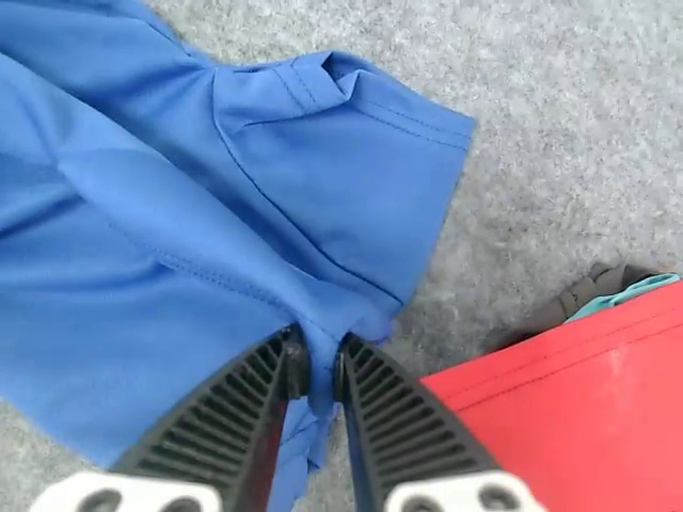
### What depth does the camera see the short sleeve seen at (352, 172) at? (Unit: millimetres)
204 millimetres.

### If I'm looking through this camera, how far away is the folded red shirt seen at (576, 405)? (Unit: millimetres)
188 millimetres.

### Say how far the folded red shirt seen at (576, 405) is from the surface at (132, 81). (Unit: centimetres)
21.1 centimetres.

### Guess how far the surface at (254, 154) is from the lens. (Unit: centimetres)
19.6 centimetres.

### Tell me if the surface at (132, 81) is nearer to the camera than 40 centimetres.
Yes.

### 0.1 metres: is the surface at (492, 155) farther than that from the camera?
Yes.

